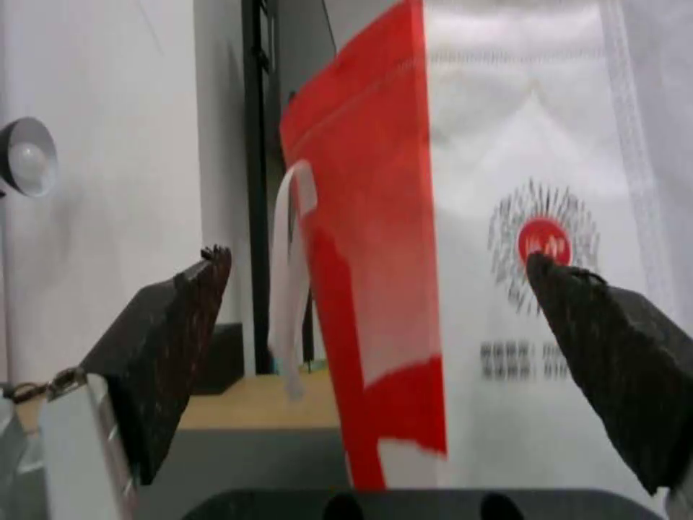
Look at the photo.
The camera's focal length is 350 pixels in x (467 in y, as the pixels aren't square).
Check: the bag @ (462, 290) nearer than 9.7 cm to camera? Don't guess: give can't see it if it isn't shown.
No.
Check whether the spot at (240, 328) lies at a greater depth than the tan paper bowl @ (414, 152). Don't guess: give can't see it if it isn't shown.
can't see it
